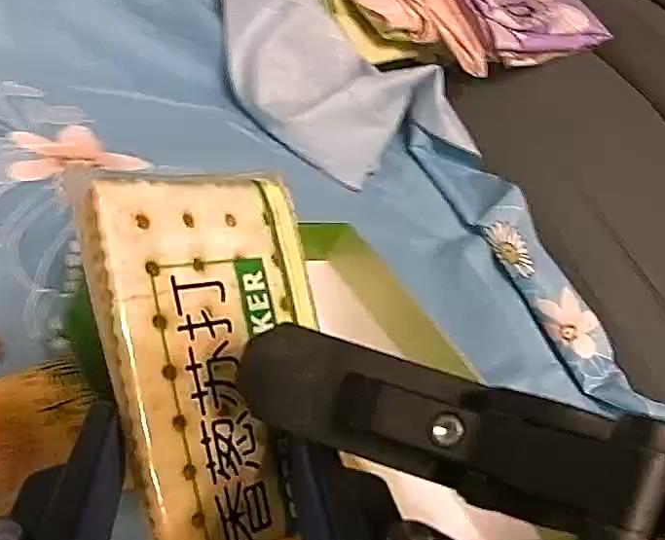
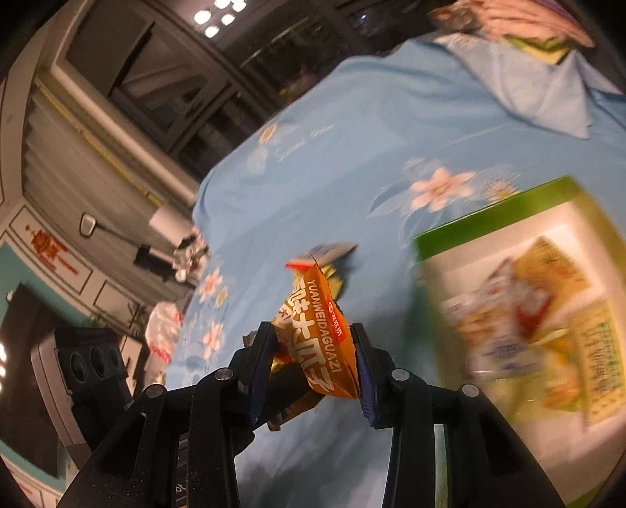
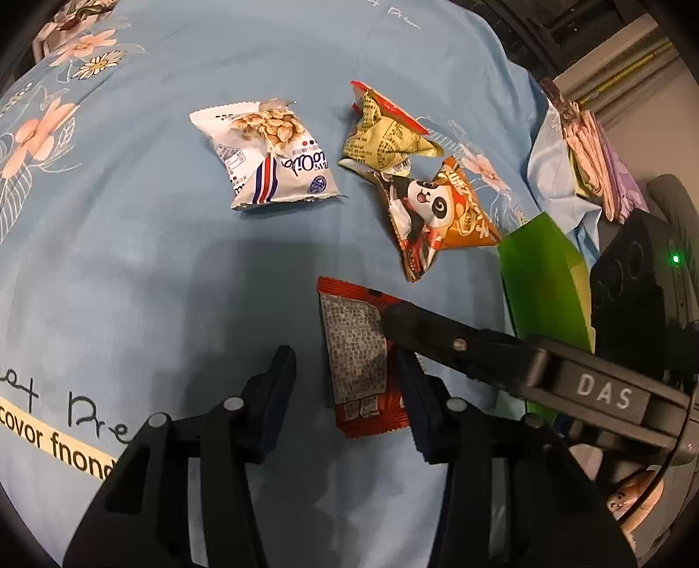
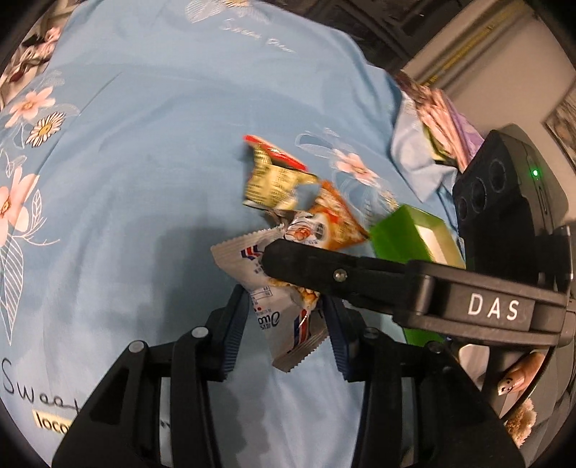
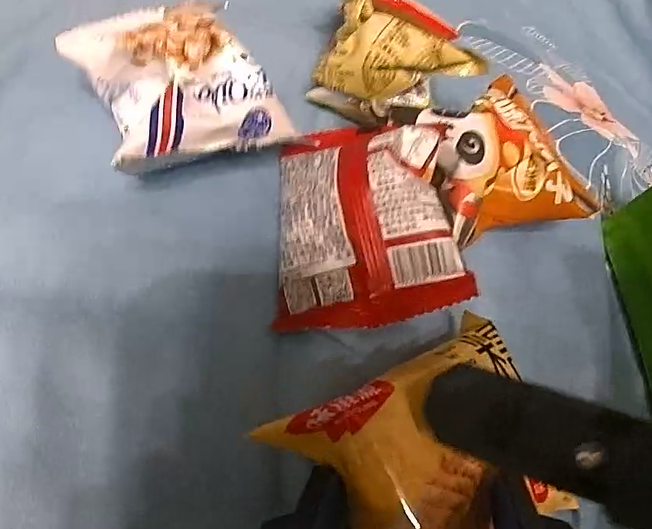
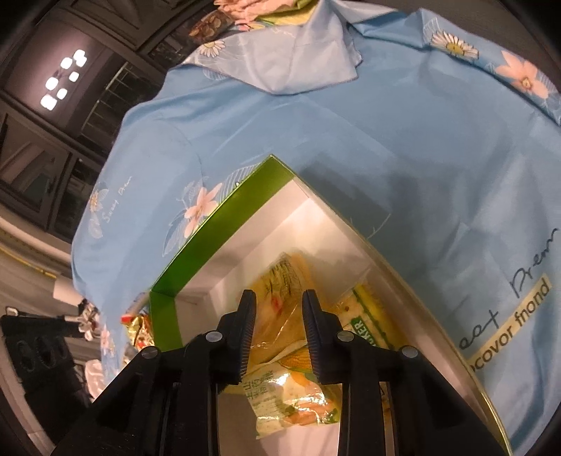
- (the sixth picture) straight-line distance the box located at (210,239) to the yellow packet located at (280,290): 0.089 meters
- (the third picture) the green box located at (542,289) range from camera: 0.196 meters
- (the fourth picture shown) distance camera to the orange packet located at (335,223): 0.219 meters
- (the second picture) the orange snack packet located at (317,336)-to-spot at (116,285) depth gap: 1.791 meters
